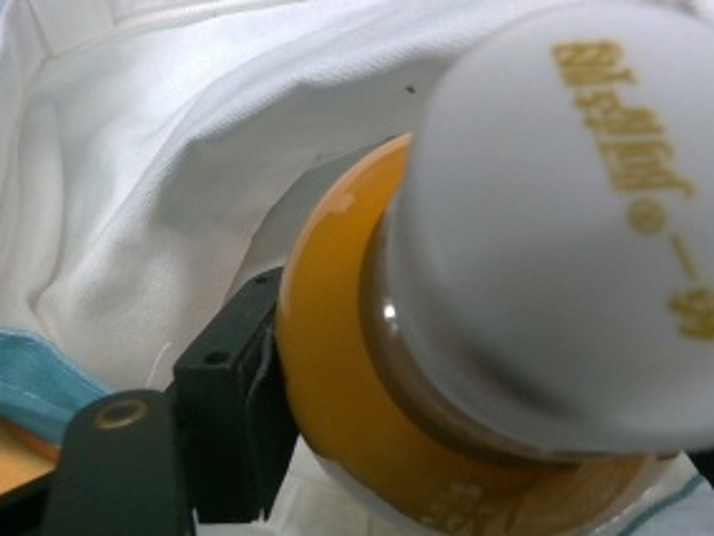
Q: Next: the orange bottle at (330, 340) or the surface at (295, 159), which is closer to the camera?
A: the orange bottle at (330, 340)
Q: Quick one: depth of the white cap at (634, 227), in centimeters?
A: 4.2 centimeters
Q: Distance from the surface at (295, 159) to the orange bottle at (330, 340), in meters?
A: 0.141 meters
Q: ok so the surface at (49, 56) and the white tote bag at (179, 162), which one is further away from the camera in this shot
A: the surface at (49, 56)
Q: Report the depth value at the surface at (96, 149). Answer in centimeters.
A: 20.5 centimeters
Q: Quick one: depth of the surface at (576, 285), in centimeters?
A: 4.3 centimeters
